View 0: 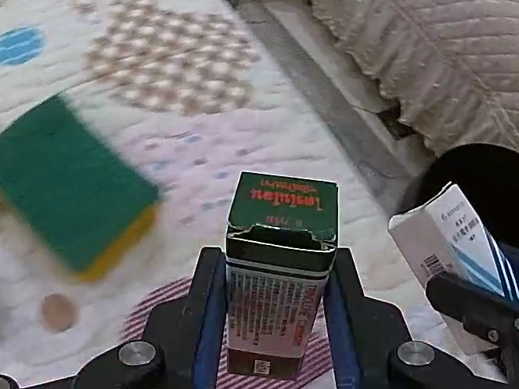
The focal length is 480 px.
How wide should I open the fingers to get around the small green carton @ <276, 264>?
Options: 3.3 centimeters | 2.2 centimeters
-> 2.2 centimeters
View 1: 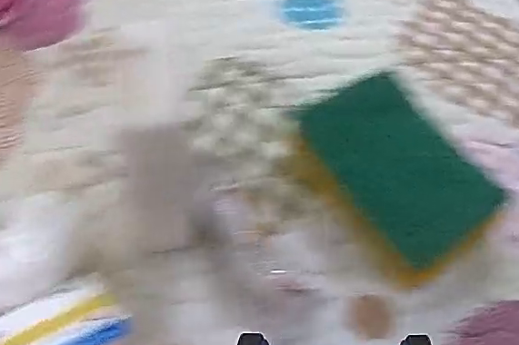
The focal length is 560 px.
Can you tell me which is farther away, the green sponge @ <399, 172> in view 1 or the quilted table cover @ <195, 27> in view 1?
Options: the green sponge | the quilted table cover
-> the quilted table cover
